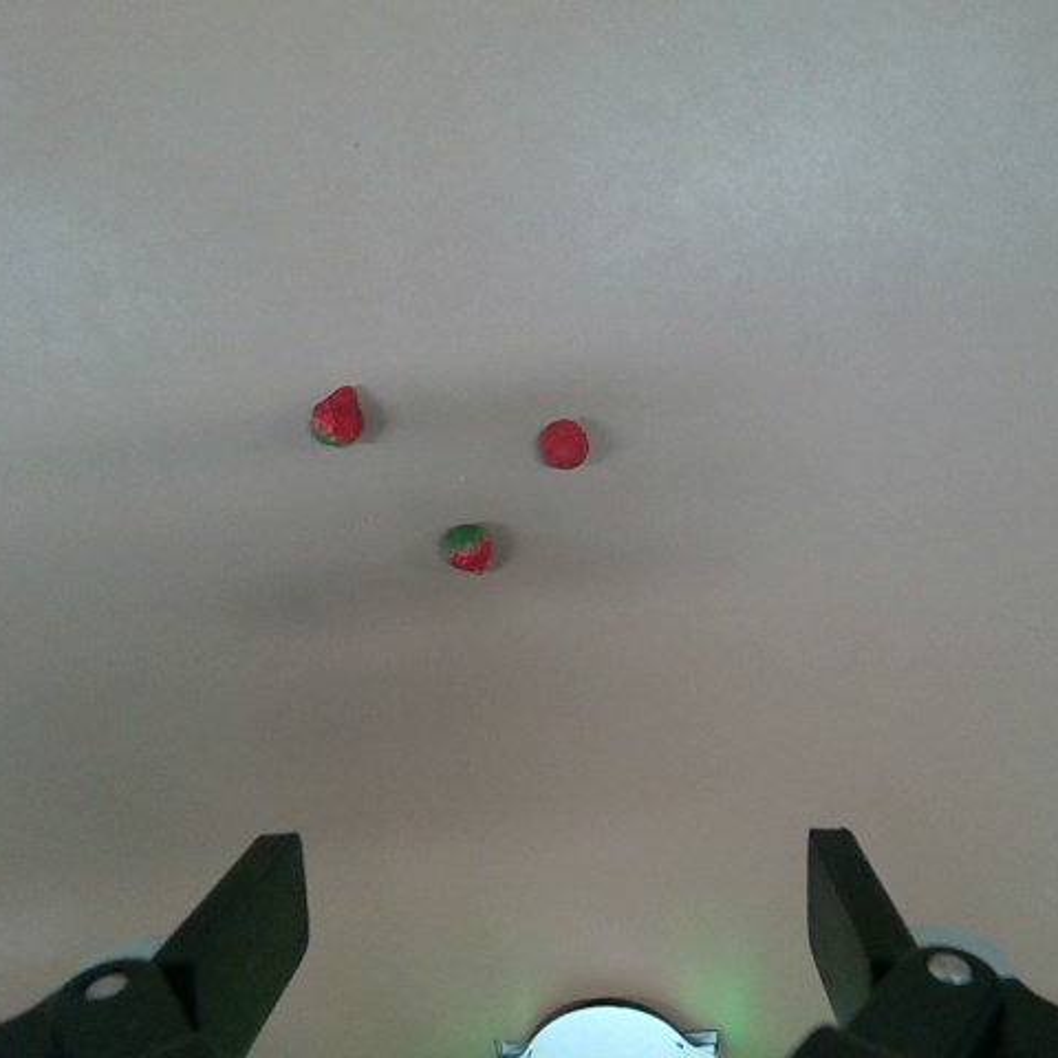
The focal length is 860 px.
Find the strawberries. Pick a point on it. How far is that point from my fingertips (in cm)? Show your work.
Where the fingertips would meet: at (557, 843), depth ≈ 16.4 cm
Strawberries: at (338, 413), depth ≈ 54.4 cm
Forward = object depth - fingertip depth = 54.4 - 16.4 = 38.0 cm
Right of the fingertips ≈ -16.5 cm
Down from the fingertips ≈ -13.6 cm
Distance = √(forward² + right² + down²) = √(38.0² + (-16.5)² + (-13.6)²) = 43.6 cm
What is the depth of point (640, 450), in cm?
56.7
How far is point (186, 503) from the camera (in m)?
0.586
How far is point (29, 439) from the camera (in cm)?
57.4
